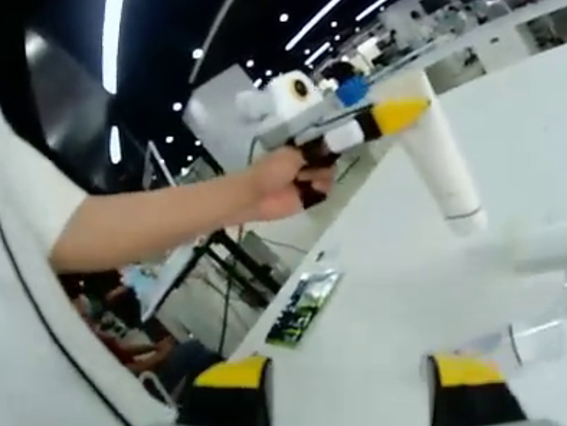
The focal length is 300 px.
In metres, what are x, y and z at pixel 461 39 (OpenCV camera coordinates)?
(1.587, -1.721, 2.174)

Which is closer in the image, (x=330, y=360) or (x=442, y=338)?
(x=442, y=338)

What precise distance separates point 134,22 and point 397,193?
3165 millimetres

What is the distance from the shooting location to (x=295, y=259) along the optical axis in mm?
2159

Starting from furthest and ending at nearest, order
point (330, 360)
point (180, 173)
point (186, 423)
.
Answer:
point (180, 173)
point (330, 360)
point (186, 423)

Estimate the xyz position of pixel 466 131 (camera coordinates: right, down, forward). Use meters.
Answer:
(0.389, -0.185, 0.552)

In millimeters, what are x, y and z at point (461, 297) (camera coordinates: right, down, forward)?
(177, 86, 258)

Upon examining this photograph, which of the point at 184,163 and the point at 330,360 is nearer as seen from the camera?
the point at 330,360

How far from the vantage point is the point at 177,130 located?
537.6 centimetres

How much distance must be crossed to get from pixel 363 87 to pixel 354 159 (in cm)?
126.9

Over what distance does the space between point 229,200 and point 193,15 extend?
3.607 metres

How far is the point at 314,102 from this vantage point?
315mm

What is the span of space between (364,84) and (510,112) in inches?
109.61

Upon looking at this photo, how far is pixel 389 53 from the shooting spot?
4.834 meters

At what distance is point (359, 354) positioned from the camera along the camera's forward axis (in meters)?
0.308

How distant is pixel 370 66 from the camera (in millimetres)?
4945

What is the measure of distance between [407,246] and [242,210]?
9.36 inches

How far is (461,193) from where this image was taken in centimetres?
25.8

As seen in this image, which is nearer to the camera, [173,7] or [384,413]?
[384,413]

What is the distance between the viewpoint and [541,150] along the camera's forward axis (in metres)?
0.313

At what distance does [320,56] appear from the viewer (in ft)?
17.088

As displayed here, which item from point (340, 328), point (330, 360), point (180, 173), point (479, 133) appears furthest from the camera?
point (180, 173)

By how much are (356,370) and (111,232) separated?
1.028ft
